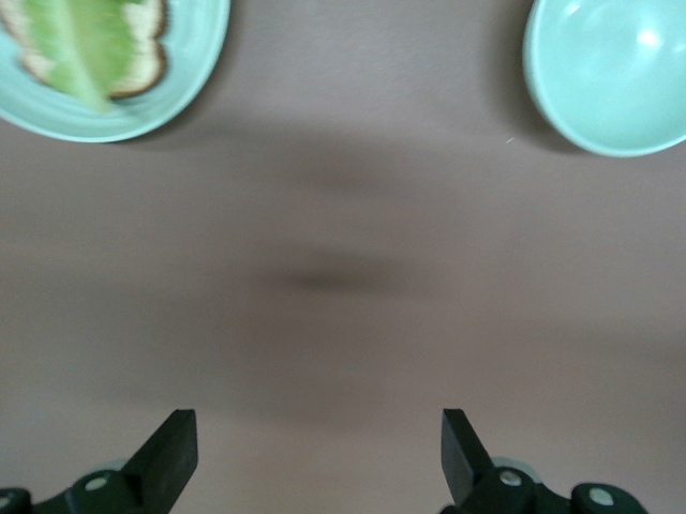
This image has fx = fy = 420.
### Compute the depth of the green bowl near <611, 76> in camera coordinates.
0.274 m

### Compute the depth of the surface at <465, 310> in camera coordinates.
0.351 m

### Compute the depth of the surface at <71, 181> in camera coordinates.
0.309 m

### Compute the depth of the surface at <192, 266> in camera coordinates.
0.335 m

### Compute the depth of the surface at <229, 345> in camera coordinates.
0.362 m

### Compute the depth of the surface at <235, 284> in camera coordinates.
0.341 m

